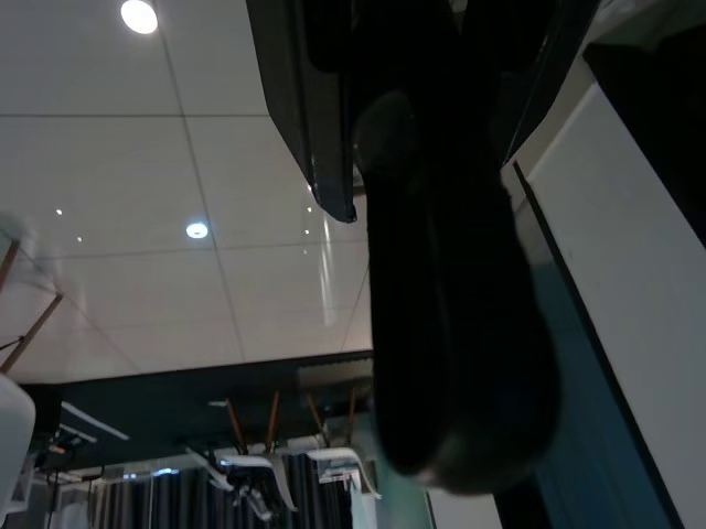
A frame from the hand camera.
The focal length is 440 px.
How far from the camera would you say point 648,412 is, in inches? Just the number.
37.0
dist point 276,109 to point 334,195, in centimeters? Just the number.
2.3
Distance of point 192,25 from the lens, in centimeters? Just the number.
82.9
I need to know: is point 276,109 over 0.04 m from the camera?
Yes.
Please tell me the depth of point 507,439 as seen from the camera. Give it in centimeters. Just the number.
4.9
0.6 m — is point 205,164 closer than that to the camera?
No.
